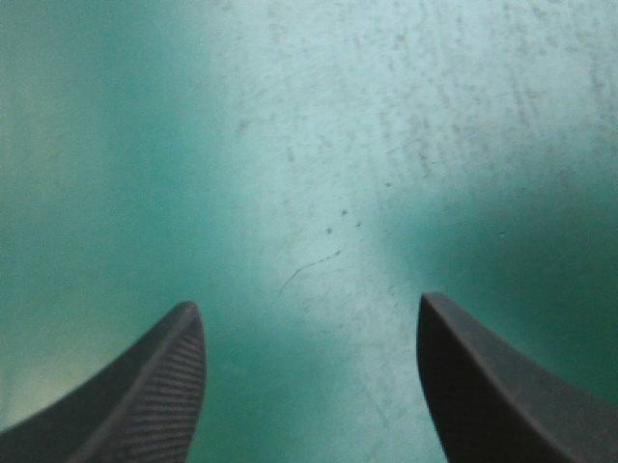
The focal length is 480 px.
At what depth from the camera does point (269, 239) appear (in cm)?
26.5

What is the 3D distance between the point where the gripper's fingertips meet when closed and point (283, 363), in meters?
0.138

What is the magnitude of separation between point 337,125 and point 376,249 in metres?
0.077

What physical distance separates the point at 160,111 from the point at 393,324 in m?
0.180

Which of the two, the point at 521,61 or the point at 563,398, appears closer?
the point at 563,398

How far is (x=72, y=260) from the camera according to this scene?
25.7 centimetres

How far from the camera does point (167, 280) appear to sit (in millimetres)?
256

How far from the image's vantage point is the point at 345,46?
0.979 ft

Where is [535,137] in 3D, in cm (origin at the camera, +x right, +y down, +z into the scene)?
(13.8, -4.2, 28.8)

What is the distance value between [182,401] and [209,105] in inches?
8.34

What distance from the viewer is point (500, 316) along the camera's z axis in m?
0.260

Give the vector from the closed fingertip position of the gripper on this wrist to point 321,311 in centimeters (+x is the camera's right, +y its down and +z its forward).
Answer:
(0.7, 2.4, 13.6)

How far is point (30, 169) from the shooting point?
0.269m

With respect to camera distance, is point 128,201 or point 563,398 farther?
point 128,201

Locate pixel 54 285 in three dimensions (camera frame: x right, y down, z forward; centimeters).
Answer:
(-13.1, 4.1, 25.3)

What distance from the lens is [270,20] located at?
0.301 m

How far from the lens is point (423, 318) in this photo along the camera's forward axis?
11.2cm

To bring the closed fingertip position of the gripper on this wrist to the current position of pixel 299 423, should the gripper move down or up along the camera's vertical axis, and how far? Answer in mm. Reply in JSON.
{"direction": "down", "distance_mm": 77}

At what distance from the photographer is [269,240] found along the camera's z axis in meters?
0.265

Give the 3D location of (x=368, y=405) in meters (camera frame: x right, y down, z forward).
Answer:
(0.032, 0.101, 0.245)

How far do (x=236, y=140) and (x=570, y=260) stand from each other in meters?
0.201

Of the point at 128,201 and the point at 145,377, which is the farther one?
the point at 128,201

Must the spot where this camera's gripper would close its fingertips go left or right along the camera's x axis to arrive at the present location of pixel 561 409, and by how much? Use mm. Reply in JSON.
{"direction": "right", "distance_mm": 35}

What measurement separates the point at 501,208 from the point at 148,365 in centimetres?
23.8

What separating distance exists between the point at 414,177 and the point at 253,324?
0.405 ft
